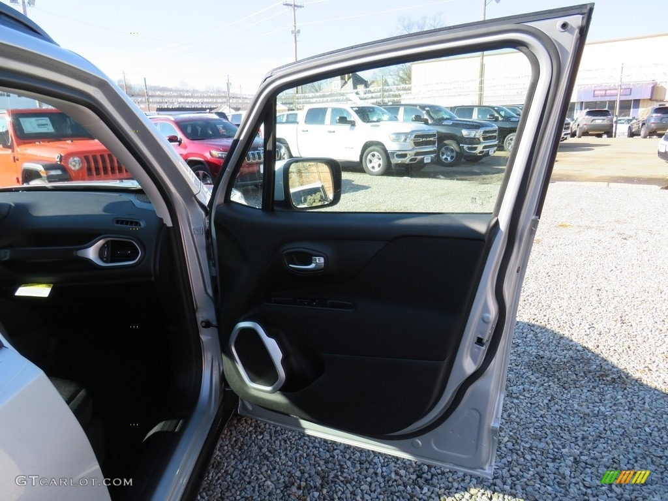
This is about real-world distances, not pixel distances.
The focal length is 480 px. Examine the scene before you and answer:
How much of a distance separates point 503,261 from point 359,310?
0.54m

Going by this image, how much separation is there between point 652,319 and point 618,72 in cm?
3883

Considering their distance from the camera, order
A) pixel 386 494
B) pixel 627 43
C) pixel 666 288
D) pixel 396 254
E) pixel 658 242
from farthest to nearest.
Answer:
pixel 627 43 → pixel 658 242 → pixel 666 288 → pixel 386 494 → pixel 396 254

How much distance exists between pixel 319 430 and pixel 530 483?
115cm

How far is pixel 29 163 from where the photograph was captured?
5895mm

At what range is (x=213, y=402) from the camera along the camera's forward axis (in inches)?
83.0

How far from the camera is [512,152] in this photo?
153 cm

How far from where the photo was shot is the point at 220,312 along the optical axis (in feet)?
6.73

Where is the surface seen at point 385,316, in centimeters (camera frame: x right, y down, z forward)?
(19, 24, 174)

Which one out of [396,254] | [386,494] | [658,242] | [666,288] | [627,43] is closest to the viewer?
[396,254]

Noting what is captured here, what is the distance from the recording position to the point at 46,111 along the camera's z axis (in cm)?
466

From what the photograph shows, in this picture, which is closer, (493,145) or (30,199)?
(493,145)

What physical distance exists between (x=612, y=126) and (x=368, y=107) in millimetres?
31262

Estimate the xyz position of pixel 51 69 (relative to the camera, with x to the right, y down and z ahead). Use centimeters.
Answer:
(-81, -52, 137)

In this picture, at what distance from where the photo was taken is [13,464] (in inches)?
41.0

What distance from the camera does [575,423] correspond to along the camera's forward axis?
274cm

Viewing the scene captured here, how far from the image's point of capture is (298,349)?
1.87m

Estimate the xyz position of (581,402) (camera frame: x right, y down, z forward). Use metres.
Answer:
(1.51, 0.93, 2.92)

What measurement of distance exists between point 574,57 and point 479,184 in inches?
18.6

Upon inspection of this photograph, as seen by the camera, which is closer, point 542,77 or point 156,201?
point 542,77

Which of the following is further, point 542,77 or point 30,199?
point 30,199

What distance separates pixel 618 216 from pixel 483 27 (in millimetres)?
7500

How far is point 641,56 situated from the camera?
38.6m
